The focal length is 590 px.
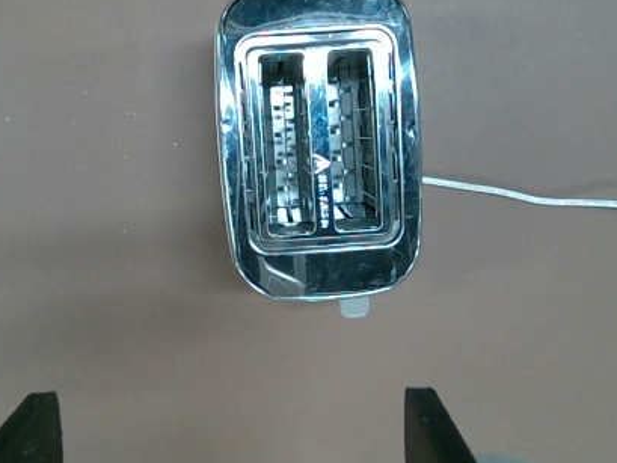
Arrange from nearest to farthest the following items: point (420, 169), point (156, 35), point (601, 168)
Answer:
point (420, 169) < point (156, 35) < point (601, 168)

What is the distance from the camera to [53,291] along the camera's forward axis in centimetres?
63.2

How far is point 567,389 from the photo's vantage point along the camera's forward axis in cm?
68.8

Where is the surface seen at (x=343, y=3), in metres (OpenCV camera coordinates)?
(0.026, -0.169, 0.424)

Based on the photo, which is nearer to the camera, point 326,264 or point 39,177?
point 326,264

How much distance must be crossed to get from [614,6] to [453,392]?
452 millimetres

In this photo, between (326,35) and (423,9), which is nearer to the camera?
(326,35)

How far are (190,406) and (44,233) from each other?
253 mm

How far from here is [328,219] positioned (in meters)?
0.457

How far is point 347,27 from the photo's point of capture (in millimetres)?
427

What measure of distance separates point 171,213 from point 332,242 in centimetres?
23.7

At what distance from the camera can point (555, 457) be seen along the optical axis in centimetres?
70.2

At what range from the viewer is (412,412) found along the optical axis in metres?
0.165

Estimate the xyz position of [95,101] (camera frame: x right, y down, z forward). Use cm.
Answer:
(-22.6, -13.8, 59.9)

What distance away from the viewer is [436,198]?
63.9 centimetres

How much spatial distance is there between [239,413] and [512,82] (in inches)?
18.54

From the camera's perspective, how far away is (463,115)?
2.048ft

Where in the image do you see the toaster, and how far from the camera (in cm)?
(317, 160), 44.6 cm
